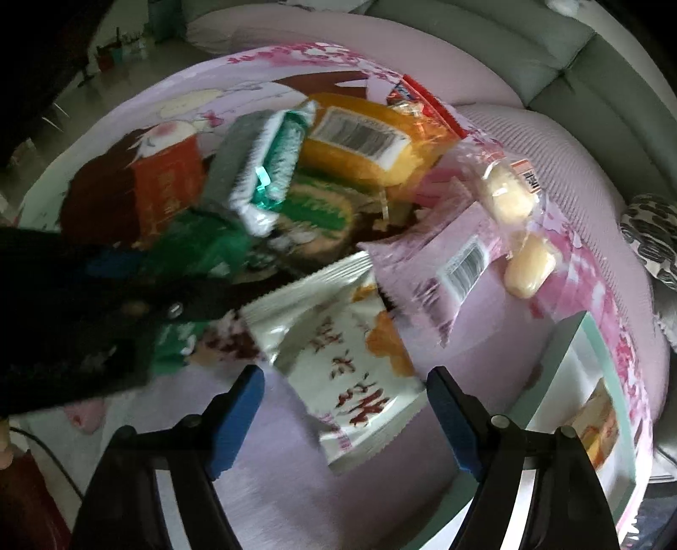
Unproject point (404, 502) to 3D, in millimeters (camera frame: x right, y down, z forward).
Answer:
(32, 108, 104)

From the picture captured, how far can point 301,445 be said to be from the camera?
0.360 feet

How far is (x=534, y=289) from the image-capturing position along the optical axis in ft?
0.477

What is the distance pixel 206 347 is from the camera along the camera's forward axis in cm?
11.9

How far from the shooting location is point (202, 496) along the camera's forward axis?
0.040 metres

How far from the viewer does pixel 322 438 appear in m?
0.106

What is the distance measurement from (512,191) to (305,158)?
137 mm

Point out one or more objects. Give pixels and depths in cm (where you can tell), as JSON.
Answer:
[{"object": "pink packet", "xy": [449, 262], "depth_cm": 11.6}, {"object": "white packet", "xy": [339, 360], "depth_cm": 11.1}, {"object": "shallow mint-rimmed white tray", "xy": [593, 381]}]

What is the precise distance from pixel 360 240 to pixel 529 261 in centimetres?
11.6

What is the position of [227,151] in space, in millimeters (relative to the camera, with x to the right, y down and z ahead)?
(-62, -79, 114)

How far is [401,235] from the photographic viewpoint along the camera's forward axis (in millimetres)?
123

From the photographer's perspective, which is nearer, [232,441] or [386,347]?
[232,441]

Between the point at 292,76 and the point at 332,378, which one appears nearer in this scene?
the point at 332,378

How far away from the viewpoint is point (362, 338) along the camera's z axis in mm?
114

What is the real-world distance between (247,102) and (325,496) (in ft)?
0.948

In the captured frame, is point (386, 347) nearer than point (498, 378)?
Yes

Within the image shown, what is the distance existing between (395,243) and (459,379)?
8.3 cm

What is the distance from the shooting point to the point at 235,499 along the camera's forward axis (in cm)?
9.3
